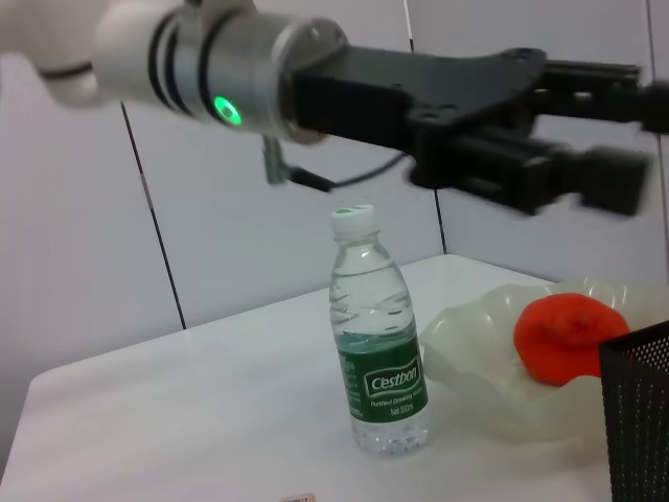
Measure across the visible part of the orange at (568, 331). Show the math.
Real size ≈ 8.0 cm
Endpoints: (537, 381), (591, 297)
Size in pixels = √((591 − 537)² + (381 − 297)²) = 100 px
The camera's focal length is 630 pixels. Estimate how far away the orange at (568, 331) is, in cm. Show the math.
Distance from the camera = focal length × real size ÷ size in pixels = 630 × 8.0 ÷ 100 = 50.4 cm
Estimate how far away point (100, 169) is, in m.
0.807
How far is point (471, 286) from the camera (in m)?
0.808
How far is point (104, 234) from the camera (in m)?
0.821
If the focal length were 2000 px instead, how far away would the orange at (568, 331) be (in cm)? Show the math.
Distance from the camera = focal length × real size ÷ size in pixels = 2000 × 8.0 ÷ 100 = 160.0 cm
